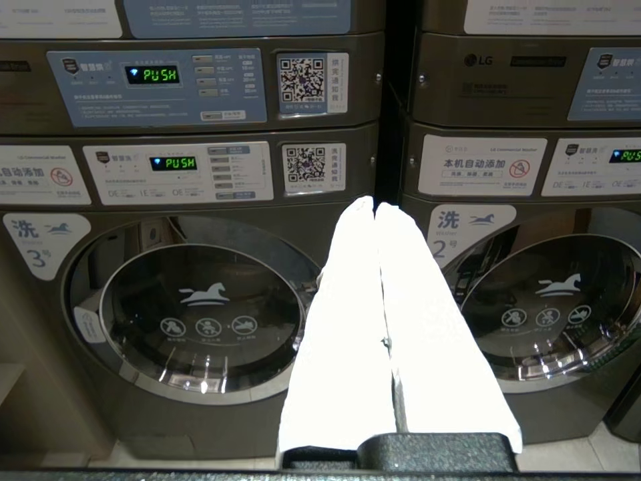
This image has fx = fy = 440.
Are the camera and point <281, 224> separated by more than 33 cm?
Yep.

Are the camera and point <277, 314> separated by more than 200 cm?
Nope.

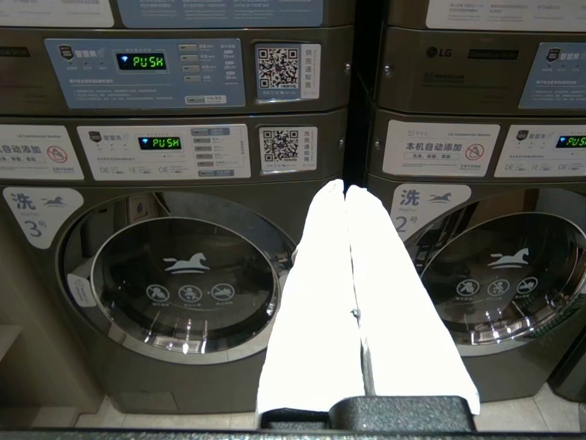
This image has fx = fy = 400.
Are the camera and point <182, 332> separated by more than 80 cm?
Yep.

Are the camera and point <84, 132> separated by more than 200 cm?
Nope.

